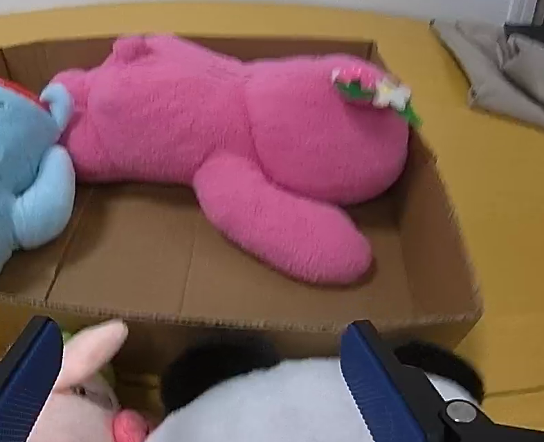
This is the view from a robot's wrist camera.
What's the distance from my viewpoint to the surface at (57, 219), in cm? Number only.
28

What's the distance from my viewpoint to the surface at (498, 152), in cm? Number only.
46

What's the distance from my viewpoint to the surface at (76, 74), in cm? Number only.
40

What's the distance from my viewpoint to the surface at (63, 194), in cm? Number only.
29

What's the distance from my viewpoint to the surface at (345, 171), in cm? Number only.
30

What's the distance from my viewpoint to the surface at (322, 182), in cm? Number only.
30

